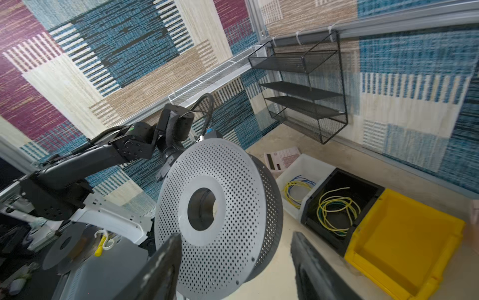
1. Looking down the gripper's axis, how far ahead of the tips is the black bin at [308, 205]?
Looking down the gripper's axis, the fingertips are behind the black bin at [308, 205] by 28.1 centimetres.
2. Would lining up on the black bin at [308, 205] mean heading right? Yes or no?
Yes.
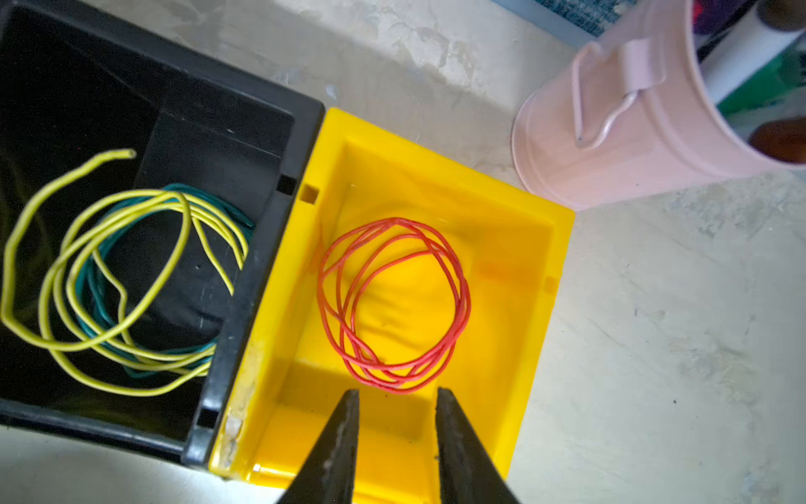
3. Looking down the gripper's axis, how far ahead of the tips is the black bin at [257, 279]?
Looking down the gripper's axis, the fingertips are behind the black bin at [257, 279] by 3.3 centimetres.
4. Would lining up on the yellow bin at [514, 244] mean heading right? Yes or no?
Yes.
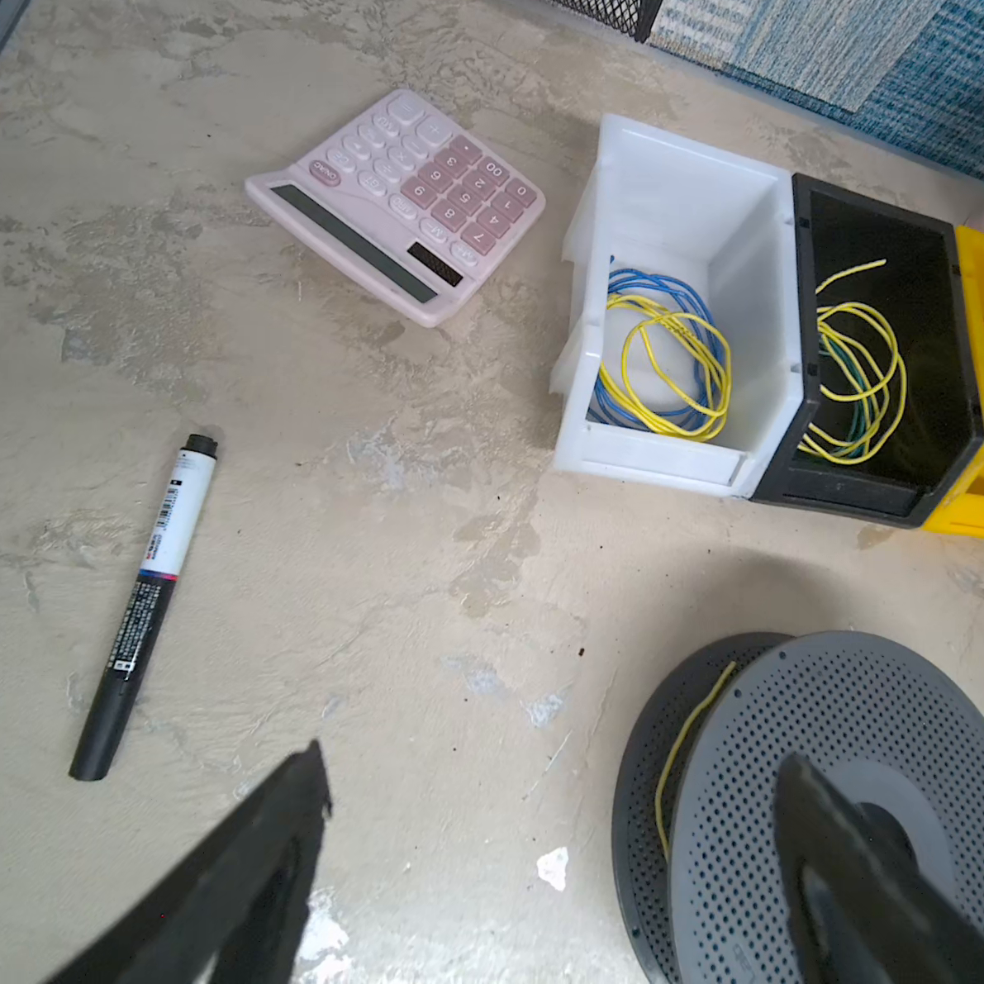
5. Looking down the gripper's axis, how far ahead of the tips is the black marker at [148, 606]?
Looking down the gripper's axis, the fingertips are behind the black marker at [148, 606] by 14.0 centimetres.
6. Would lining up on the white bin at [681, 181] mean heading right? Yes or no?
Yes.
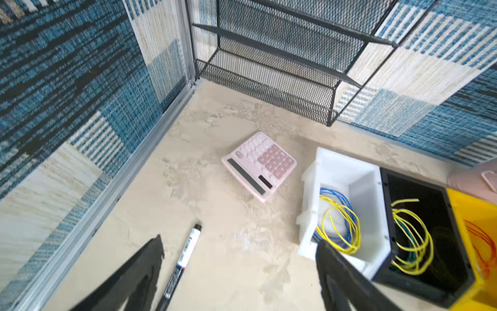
7. Looking down the gripper's axis, how far ahead of the tips is the black marker pen at [183, 259]?
Looking down the gripper's axis, the fingertips are behind the black marker pen at [183, 259] by 12.2 centimetres.
8. Would lining up on the black marker pen at [183, 259] mean heading right? Yes or no?
No.
